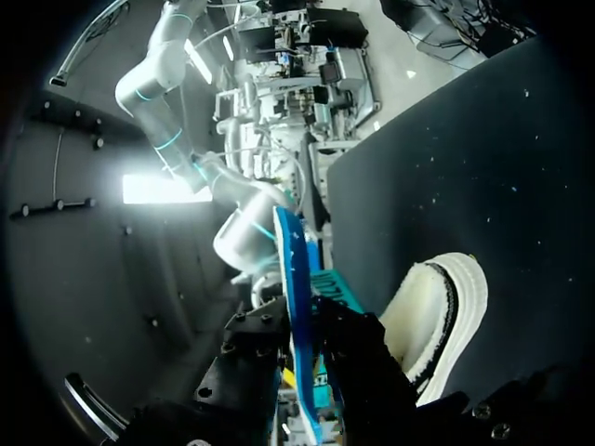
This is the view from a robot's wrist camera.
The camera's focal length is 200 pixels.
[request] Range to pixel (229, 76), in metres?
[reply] 3.76
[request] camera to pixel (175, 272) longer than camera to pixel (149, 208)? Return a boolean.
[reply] True
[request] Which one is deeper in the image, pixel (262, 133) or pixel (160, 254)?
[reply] pixel (160, 254)
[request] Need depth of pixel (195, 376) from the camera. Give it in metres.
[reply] 2.15
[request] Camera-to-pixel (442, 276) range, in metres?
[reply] 0.11
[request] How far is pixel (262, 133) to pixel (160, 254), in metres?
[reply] 2.50
